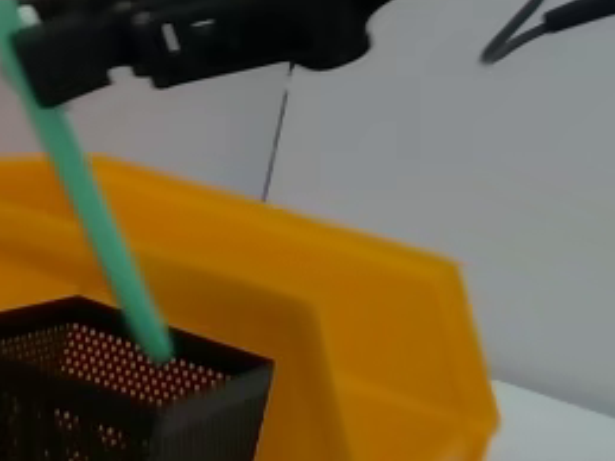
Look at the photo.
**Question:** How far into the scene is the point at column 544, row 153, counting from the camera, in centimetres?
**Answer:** approx. 88.6 cm

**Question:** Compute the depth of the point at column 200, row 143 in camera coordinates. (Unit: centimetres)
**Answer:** approx. 87.8 cm

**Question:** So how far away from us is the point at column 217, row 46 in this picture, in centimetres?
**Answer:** approx. 37.8 cm

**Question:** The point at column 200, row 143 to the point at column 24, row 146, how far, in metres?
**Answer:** approx. 0.164 m

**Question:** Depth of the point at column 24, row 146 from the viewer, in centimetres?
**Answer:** approx. 73.2 cm

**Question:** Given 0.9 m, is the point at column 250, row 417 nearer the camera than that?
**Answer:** yes

